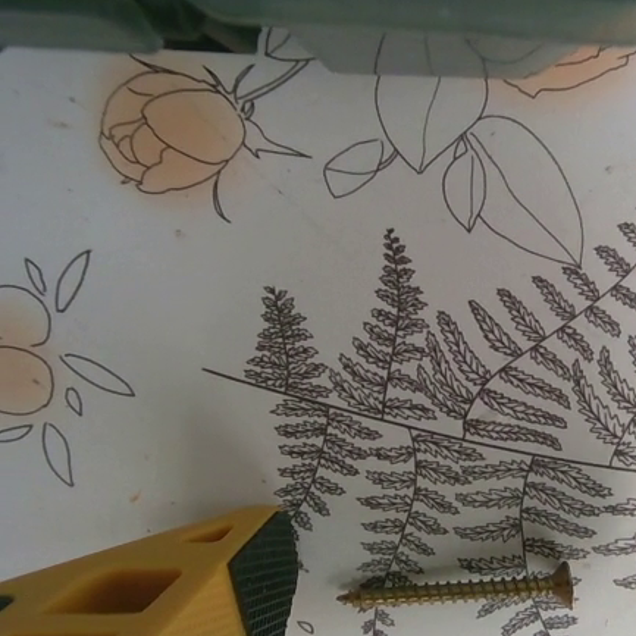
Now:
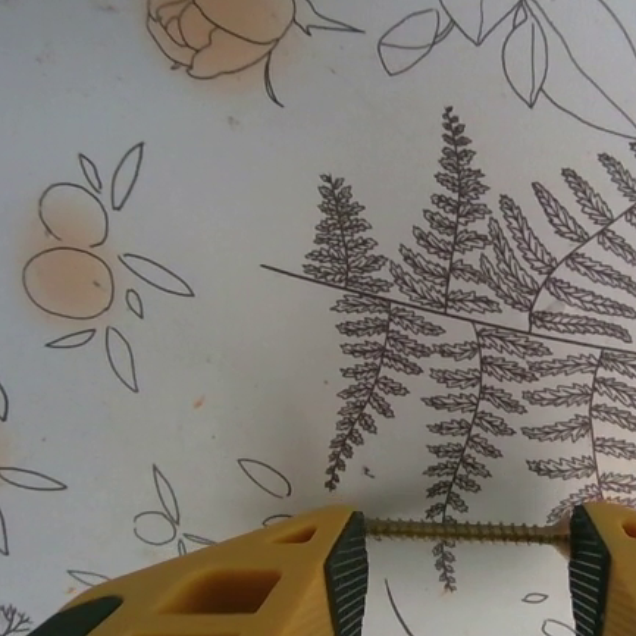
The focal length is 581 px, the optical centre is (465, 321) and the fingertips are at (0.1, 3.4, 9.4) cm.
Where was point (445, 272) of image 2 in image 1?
[383, 381]
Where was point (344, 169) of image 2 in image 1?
[287, 282]
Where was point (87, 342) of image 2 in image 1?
[23, 437]
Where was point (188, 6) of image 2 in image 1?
[141, 127]
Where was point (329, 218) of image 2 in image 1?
[272, 327]
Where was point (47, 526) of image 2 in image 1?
out of view
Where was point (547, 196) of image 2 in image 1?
[482, 313]
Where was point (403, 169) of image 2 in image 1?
[344, 284]
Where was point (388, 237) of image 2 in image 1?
[329, 346]
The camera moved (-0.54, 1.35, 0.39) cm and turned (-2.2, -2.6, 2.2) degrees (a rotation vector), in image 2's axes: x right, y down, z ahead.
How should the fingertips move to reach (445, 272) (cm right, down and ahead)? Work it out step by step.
Match in image 1: (383, 381)
Lens distortion: small
With the camera's turn undone = (383, 381) rotated by (2.2, 2.6, -2.2) degrees = (412, 361)
Disparity in y = 361 - 272 = 89 px
Pixels from centre = 361 - 321 = 40 px
Depth = (focal length * move down - pixels from centre * move ahead) / disparity = (581 * 1.35 - 40 * 0.39) / 89 = (784.35 - 15.6) / 89 = 768.75 / 89 = 8.6 cm
Right of the camera = (x - centre x) * depth / focal length = (445 - 465) * 8.6 / 581 = -0.3 cm
Down from the camera = (y - centre y) * depth / focal length = (272 - 321) * 8.6 / 581 = -0.7 cm
From the fingertips = (right, down, depth) - fingertips = (-0.3, -0.7, 8.6) - (0.1, 3.4, 9.4) = (-0.4, -4.1, -0.8) cm
Between the fingers? no
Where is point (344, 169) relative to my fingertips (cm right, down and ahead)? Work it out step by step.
Match in image 1: (287, 282)
Lens distortion: small
With the camera's turn undone = (287, 282) rotated by (2.2, 2.6, -2.2) degrees = (313, 266)
Disparity in y = 266 - 169 = 97 px
Pixels from centre = 266 - 321 = -55 px
Depth = (focal length * move down - pixels from centre * move ahead) / disparity = (581 * 1.35 - (-55) * 0.39) / 97 = (784.35 - (-21.45)) / 97 = 805.8 / 97 = 8.3 cm
Right of the camera = (x - centre x) * depth / focal length = (344 - 465) * 8.3 / 581 = -1.7 cm
Down from the camera = (y - centre y) * depth / focal length = (169 - 321) * 8.3 / 581 = -2.2 cm
From the fingertips = (right, down, depth) - fingertips = (-1.7, -2.2, 8.3) - (0.1, 3.4, 9.4) = (-1.8, -5.6, -1.1) cm
Between the fingers? no
